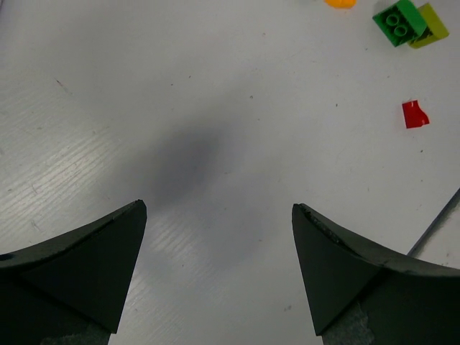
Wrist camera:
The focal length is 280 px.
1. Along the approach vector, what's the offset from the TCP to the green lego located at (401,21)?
250 millimetres
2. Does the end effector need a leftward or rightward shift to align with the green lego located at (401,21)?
right
